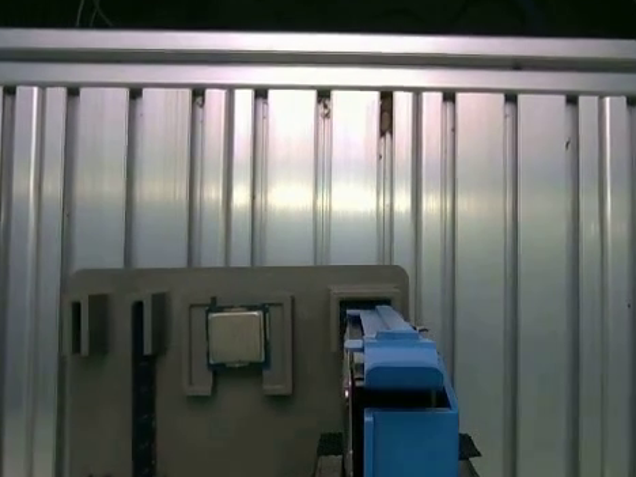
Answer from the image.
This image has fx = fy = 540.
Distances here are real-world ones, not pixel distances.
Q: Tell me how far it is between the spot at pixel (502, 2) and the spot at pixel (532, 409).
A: ~110.3cm
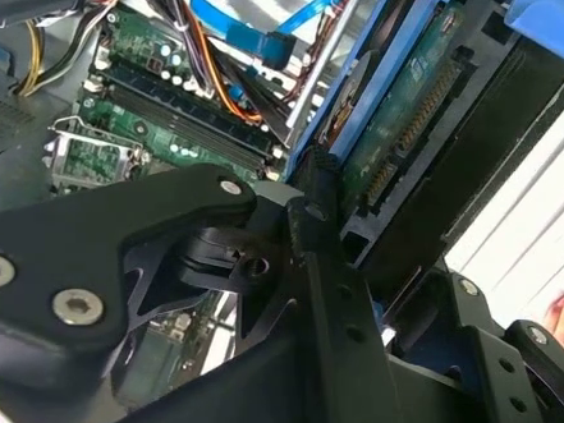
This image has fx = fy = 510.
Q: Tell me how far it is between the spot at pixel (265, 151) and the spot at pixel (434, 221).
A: ~28.5cm
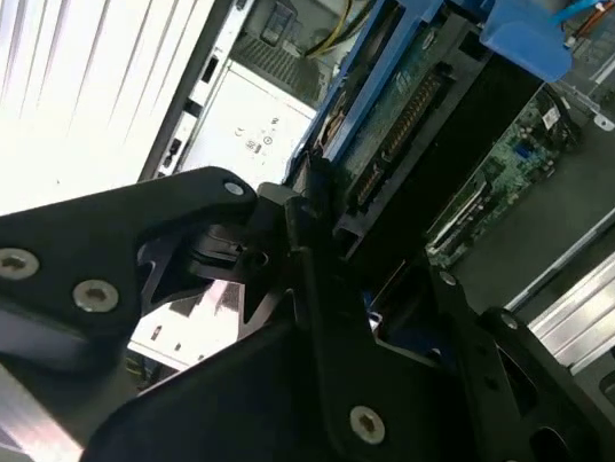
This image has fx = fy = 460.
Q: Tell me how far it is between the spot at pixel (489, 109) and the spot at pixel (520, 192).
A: ~45.0cm
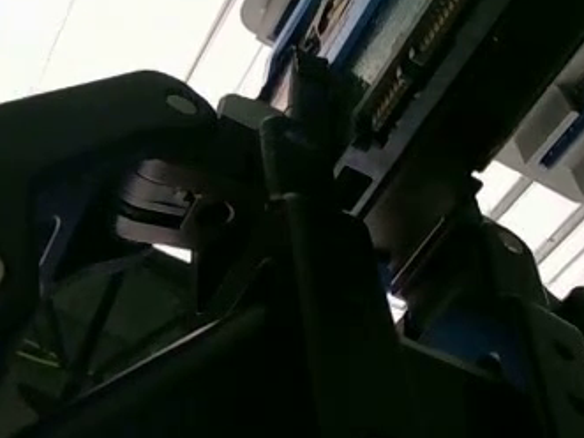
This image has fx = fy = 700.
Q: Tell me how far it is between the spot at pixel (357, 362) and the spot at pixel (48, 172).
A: ~4.3cm
